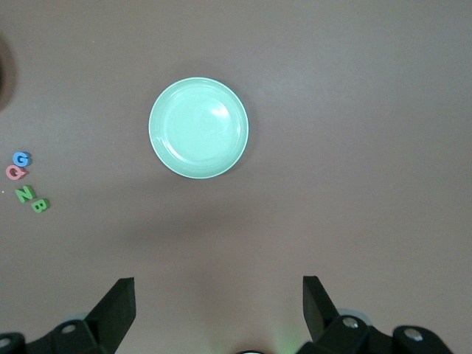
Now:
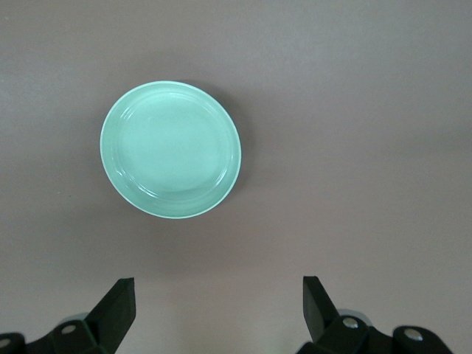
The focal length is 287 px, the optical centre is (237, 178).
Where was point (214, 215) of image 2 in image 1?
[224, 180]
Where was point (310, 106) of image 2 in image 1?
[297, 101]
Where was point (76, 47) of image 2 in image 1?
[141, 53]
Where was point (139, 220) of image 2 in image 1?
[167, 181]
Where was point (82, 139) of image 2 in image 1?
[134, 116]
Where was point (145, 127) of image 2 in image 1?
[181, 109]
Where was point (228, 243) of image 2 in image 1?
[234, 203]
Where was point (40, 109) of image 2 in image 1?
[108, 93]
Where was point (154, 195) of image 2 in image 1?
[182, 159]
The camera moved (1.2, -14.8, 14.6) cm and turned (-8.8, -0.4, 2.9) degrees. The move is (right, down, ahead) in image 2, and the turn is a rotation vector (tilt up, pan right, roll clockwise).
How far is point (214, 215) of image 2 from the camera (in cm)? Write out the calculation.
Match in image 1: (224, 180)
Lens distortion: small
Corrected for the turn = (224, 180) rotated by (8.8, 0.4, -2.9) degrees = (225, 136)
Disparity in y = 136 - 215 = -79 px
Pixels from centre = 136 - 178 = -42 px
Depth = (focal length × move down - pixels from centre × move ahead) / disparity = (287 × (-14.8) - (-42) × 14.6) / (-79) = (-4247.6 - (-613.2)) / (-79) = -3634.4 / (-79) = 46.0 cm
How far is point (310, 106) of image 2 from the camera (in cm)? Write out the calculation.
Match in image 1: (297, 101)
Lens distortion: small
Corrected for the turn = (297, 101) rotated by (8.8, 0.4, -2.9) degrees = (297, 48)
Disparity in y = 48 - 106 = -58 px
Pixels from centre = 48 - 178 = -130 px
Depth = (focal length × move down - pixels from centre × move ahead) / disparity = (287 × (-14.8) - (-130) × 14.6) / (-58) = (-4247.6 - (-1898)) / (-58) = -2349.6 / (-58) = 40.5 cm
